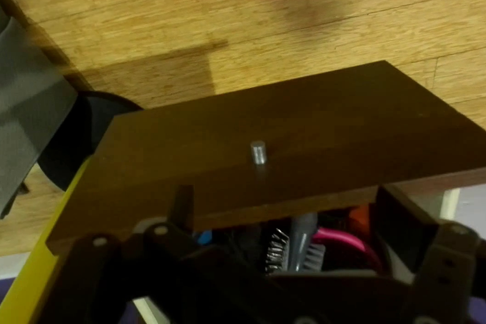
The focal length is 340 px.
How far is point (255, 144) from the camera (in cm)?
29.0
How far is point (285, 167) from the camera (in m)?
0.276
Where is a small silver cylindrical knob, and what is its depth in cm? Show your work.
Location: (258, 145)
Opposite edges: (257, 140), (260, 164)
Span in pixels = √((260 - 257)² + (164 - 140)²) = 24 px
Actual span ≈ 2.1 cm
Distance from the camera = focal length · actual span / span in pixels = 340 · 2.1 / 24 = 29.8 cm
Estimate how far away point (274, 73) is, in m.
0.820
